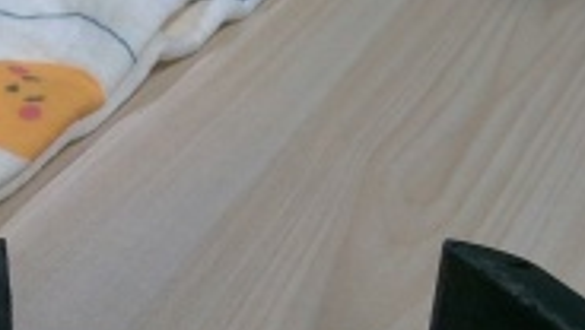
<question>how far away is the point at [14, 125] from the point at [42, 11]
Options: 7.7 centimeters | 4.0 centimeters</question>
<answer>4.0 centimeters</answer>
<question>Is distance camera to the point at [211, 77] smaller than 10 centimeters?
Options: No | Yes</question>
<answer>No</answer>
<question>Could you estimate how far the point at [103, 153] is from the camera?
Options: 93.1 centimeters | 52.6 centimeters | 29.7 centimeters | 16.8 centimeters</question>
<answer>16.8 centimeters</answer>
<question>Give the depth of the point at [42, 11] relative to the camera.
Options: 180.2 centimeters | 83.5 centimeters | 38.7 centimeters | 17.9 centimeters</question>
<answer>17.9 centimeters</answer>
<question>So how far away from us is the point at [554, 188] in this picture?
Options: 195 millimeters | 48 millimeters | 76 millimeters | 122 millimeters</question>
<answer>195 millimeters</answer>
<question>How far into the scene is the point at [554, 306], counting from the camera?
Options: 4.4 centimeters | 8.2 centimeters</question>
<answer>8.2 centimeters</answer>
